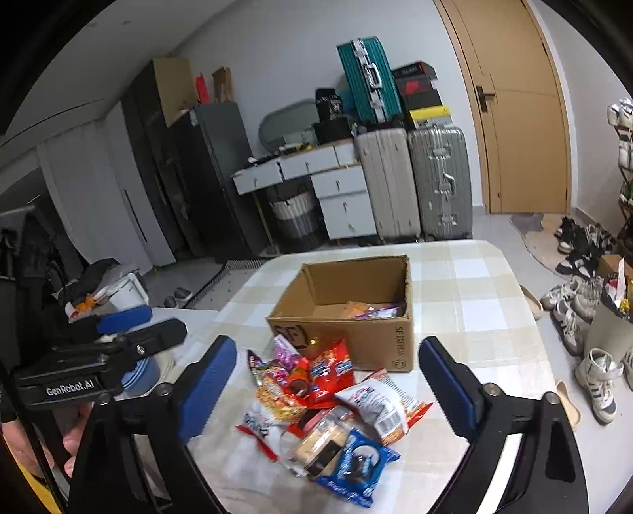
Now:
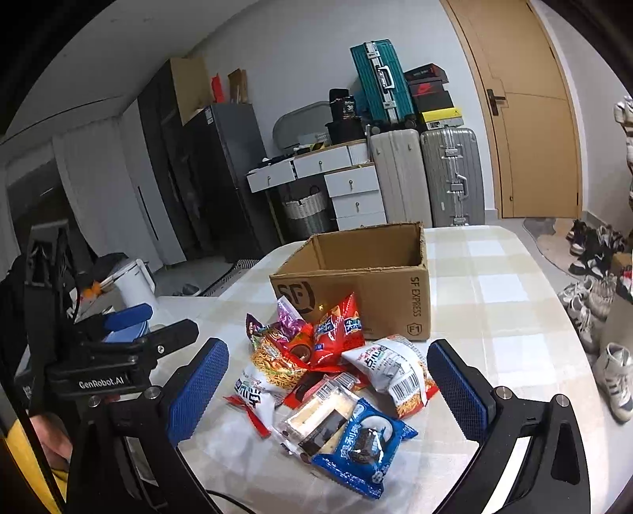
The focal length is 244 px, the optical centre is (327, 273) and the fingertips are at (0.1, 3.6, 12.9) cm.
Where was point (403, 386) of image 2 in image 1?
[387, 422]
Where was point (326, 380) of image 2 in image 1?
[323, 415]
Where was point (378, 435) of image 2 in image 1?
[367, 461]
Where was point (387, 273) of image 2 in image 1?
[374, 323]
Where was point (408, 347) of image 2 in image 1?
[391, 388]
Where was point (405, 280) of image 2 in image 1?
[390, 330]
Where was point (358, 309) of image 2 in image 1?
[348, 351]
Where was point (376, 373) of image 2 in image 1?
[365, 410]
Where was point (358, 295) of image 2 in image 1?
[348, 339]
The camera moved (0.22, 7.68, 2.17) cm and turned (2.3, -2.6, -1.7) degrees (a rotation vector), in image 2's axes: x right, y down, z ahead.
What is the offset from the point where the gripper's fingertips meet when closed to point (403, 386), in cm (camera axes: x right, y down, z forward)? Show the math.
In image 1: (387, 422)
Lens distortion: too large to triangulate
Estimated depth ≈ 20.6 cm
Right of the camera ≈ 7.2 cm
Down from the camera ≈ 10.8 cm
From the fingertips = (right, down, depth) - fingertips = (7.2, 10.8, 20.6) - (0.1, 3.6, 12.9) = (7.1, 7.2, 7.7) cm
Between the fingers? no
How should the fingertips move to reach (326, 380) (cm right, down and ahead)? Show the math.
In image 1: (323, 415)
Lens distortion: too large to triangulate
Estimated depth ≈ 25.3 cm
Right of the camera ≈ -0.1 cm
Down from the camera ≈ 11.9 cm
From the fingertips = (right, down, depth) - fingertips = (-0.1, 11.9, 25.3) - (0.1, 3.6, 12.9) = (-0.2, 8.3, 12.4) cm
Between the fingers? no
